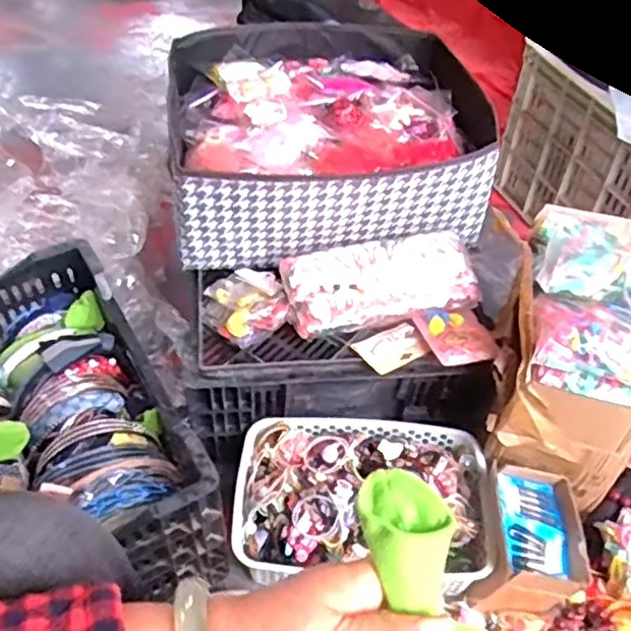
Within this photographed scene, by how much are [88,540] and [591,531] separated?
66.1 centimetres

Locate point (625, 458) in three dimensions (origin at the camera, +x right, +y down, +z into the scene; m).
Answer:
(0.340, 0.157, 0.729)

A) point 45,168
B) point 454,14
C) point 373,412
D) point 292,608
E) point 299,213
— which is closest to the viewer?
point 292,608

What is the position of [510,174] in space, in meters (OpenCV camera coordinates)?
(0.383, -0.277, 1.306)

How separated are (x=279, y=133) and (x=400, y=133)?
0.158 metres

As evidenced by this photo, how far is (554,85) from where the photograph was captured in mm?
1120

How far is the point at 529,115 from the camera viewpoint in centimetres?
118.6

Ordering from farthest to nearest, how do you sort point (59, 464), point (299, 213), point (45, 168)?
point (45, 168), point (299, 213), point (59, 464)

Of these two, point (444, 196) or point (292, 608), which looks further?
point (444, 196)

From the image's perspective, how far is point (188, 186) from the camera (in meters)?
0.757

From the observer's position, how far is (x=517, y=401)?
71.9 cm

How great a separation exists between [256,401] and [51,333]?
10.41 inches

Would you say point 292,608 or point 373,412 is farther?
point 373,412

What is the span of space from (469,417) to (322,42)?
1.912ft

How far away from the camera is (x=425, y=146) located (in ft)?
2.681

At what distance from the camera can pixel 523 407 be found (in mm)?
720

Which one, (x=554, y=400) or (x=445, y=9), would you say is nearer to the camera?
(x=554, y=400)

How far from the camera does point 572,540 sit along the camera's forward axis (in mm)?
751

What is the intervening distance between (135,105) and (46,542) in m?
1.435

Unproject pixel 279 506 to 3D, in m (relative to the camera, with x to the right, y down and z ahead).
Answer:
(-0.041, 0.218, 0.760)

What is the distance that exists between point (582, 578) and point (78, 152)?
1020mm

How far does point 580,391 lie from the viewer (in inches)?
28.09

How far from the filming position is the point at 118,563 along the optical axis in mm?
399
